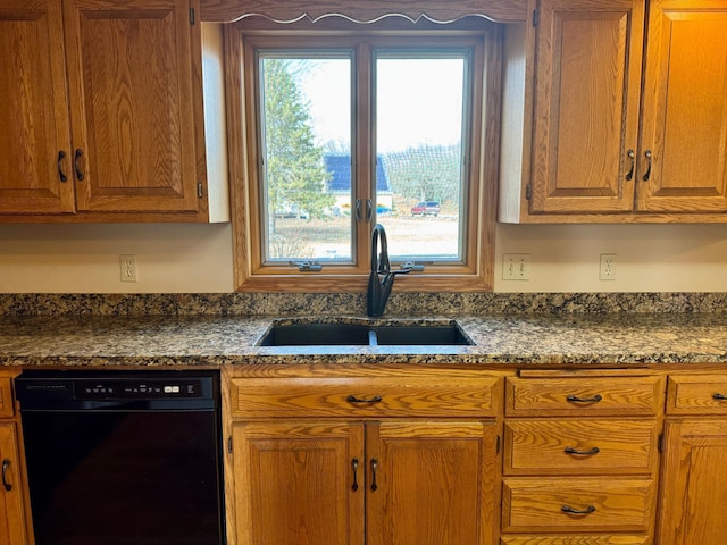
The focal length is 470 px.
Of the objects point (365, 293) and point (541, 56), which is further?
point (365, 293)

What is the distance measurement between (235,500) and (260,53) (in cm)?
169

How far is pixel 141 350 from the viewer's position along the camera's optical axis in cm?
150

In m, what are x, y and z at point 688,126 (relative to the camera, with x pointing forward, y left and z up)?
(1.64, -1.14, 0.51)

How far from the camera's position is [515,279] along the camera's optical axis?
2.02m

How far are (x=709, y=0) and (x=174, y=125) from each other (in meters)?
1.86

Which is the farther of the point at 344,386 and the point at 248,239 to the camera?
the point at 248,239

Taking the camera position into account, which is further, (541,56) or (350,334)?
(350,334)

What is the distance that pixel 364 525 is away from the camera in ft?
5.05

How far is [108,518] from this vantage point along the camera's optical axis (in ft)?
4.95

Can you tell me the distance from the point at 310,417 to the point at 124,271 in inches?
43.0

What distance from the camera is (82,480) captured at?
149 cm

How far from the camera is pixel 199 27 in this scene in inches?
62.9

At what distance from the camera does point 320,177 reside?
6.66 feet

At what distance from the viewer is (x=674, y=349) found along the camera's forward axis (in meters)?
1.50

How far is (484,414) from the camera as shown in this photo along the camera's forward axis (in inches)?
59.0

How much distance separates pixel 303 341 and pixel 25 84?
4.40ft

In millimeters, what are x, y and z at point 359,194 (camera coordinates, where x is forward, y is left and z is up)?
(2025, 17, 335)

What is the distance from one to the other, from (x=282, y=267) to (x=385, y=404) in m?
0.85

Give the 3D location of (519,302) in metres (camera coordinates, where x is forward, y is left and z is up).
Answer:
(2.02, -0.67, -0.13)

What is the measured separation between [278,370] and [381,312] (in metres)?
0.59
